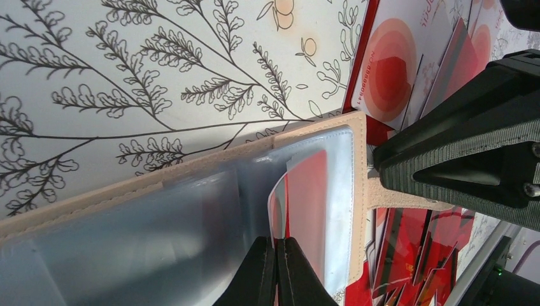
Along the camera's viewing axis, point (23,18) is 5.9 cm out.
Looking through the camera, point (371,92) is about 14.2 cm away.
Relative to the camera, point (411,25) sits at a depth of 15.2 cm.
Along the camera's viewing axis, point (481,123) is 12.1 cm out.
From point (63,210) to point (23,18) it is 4.5 cm.
